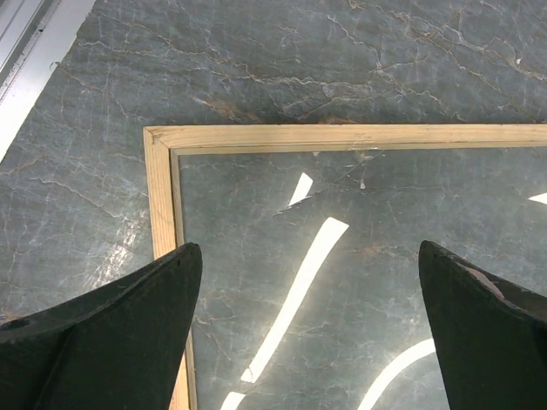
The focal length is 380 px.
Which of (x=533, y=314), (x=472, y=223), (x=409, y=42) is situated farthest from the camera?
(x=472, y=223)

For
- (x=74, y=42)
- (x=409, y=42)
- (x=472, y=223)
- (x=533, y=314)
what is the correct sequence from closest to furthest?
(x=533, y=314)
(x=74, y=42)
(x=409, y=42)
(x=472, y=223)

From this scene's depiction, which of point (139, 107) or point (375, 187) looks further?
point (375, 187)

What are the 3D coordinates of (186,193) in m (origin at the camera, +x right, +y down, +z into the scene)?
(-0.063, -0.008, 0.288)

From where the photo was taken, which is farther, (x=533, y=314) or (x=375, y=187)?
(x=375, y=187)

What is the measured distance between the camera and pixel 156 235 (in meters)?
0.277

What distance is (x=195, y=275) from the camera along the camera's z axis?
0.146m

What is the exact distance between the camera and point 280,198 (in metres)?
0.299

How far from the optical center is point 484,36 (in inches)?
12.18

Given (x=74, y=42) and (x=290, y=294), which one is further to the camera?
(x=290, y=294)

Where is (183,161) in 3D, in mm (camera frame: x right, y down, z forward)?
(-65, -32, 285)

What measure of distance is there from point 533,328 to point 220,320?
0.262 meters

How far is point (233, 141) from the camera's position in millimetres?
268

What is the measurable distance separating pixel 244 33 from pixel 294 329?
236 mm

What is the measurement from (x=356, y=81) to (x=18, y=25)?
23.9 cm

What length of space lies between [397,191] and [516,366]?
9.92 inches

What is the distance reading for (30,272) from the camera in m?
0.279

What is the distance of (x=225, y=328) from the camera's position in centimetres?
30.4

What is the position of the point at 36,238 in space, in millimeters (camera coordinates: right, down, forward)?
(-162, 23, 276)

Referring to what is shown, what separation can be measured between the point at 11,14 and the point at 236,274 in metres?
0.236

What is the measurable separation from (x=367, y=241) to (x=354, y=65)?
0.475ft

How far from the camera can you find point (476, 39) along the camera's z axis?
0.309m

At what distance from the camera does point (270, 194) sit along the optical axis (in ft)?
0.976
